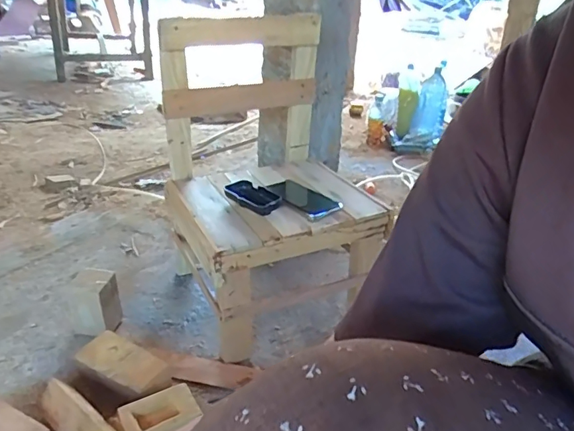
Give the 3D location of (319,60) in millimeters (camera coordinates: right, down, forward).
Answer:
(67, -320, 1010)

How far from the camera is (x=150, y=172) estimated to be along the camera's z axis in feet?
5.283

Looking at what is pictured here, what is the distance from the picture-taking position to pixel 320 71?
41.49 inches

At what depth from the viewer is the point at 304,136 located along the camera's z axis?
1045mm

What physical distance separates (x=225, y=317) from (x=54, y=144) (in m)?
1.448

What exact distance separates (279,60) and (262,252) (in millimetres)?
522

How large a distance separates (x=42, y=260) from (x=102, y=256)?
0.431 ft

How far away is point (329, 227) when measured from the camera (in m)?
0.800

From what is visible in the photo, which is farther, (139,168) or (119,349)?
(139,168)

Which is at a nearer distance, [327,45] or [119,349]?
[119,349]

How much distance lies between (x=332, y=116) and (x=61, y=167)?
1.012m

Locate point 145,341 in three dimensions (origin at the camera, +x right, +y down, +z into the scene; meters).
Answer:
(-0.251, 0.223, 0.871)

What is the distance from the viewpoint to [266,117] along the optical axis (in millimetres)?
1145

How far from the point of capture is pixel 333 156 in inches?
48.10

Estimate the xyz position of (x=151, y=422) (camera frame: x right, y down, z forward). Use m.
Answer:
(-0.190, 0.290, 0.688)

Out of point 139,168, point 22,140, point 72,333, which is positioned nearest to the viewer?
point 72,333

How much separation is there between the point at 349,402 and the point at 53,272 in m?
1.055

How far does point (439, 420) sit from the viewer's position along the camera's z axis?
14.3cm

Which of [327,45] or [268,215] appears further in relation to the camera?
[327,45]

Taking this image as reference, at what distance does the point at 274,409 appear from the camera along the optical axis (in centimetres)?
14.2

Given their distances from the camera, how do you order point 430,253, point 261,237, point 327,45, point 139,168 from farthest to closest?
1. point 139,168
2. point 327,45
3. point 261,237
4. point 430,253

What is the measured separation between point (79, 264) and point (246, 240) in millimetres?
534

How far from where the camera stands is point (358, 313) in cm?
32.9
